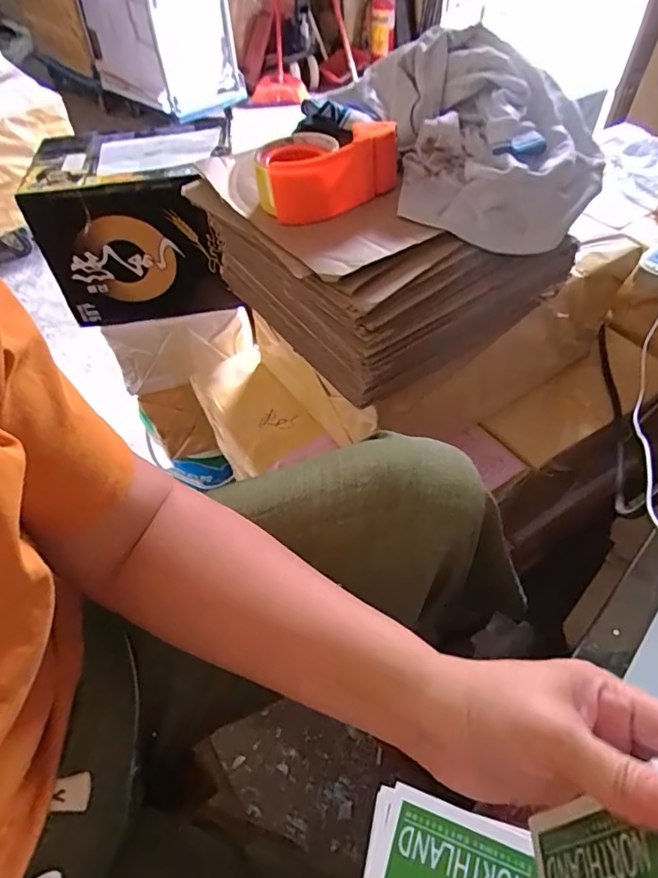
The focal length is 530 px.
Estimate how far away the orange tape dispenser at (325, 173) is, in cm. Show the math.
Edge pixels: (256, 185), (397, 158)
True size ≈ 15.1 cm
Size in the image = sqrt((397 - 256)^2 + (185 - 158)^2) = 144 px
Distance from the camera = focal length * true size / size in the image = 530 * 15.1 / 144 = 55.6 cm
